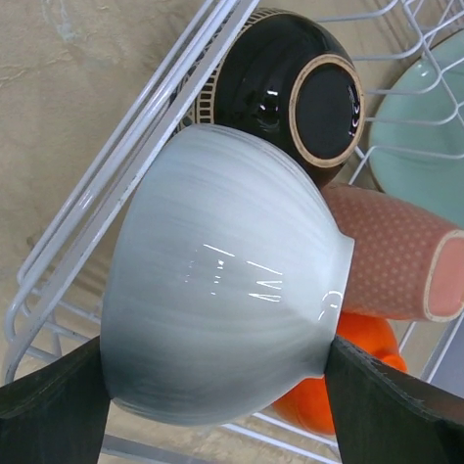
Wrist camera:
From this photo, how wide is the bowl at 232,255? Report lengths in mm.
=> about 71 mm
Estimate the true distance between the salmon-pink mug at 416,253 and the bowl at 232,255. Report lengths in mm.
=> about 130 mm
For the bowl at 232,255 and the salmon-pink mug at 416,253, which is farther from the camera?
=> the salmon-pink mug
